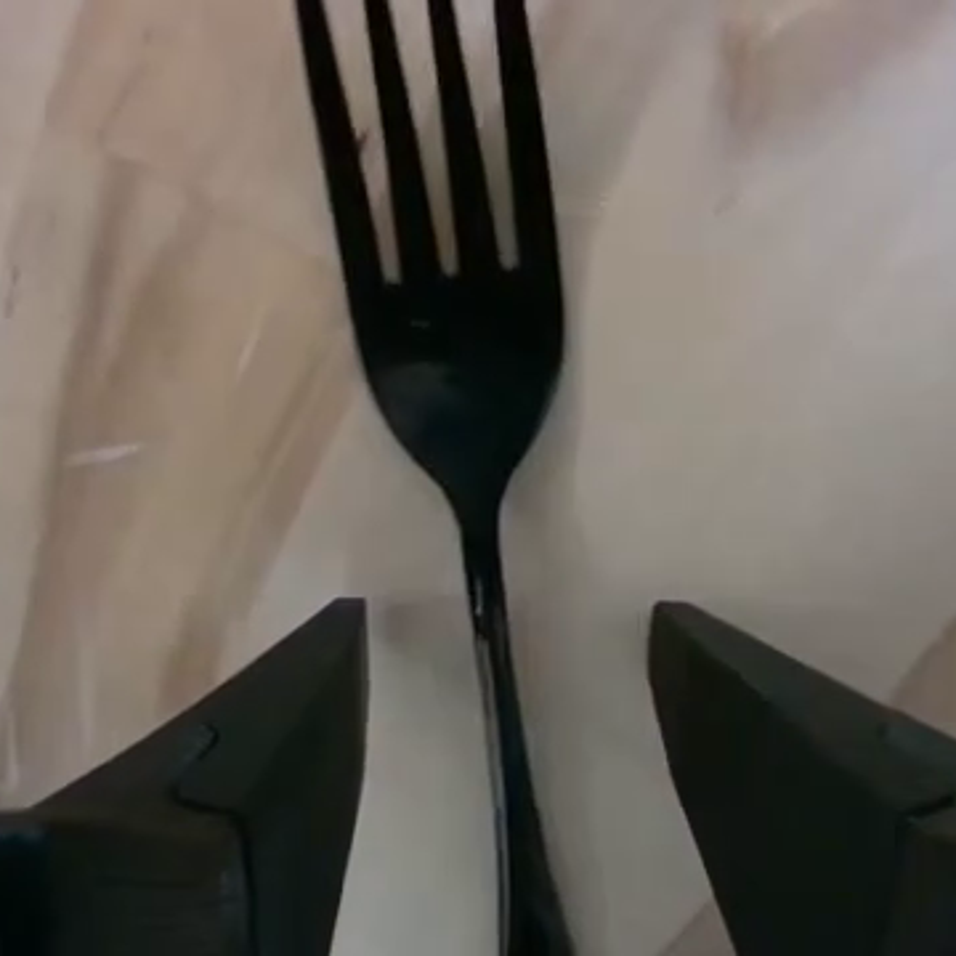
### how much sideways and how much vertical for the gripper to target the fork
Report lengths in cm.
1 left / 4 up

